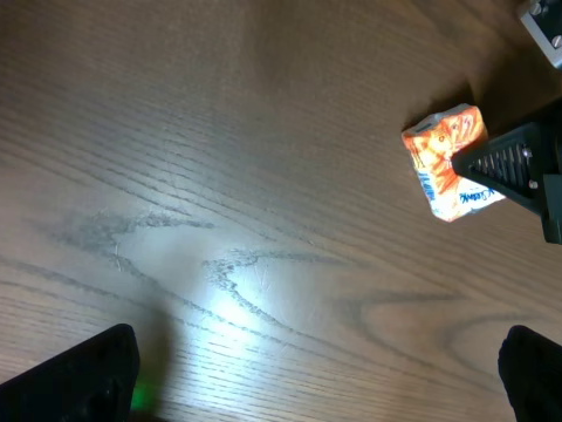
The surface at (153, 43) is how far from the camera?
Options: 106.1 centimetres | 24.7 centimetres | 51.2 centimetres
24.7 centimetres
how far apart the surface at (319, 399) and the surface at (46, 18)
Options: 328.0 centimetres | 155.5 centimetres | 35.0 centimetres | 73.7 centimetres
35.0 centimetres
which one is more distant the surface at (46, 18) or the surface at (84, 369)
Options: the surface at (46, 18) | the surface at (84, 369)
the surface at (46, 18)
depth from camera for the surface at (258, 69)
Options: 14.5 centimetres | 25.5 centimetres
25.5 centimetres
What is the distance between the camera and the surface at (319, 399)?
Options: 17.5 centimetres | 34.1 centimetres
34.1 centimetres
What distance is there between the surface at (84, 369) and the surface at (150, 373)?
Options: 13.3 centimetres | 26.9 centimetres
26.9 centimetres
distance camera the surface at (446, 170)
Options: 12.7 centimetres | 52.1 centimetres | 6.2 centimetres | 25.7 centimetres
25.7 centimetres
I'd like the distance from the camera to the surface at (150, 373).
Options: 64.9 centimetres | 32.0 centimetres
32.0 centimetres
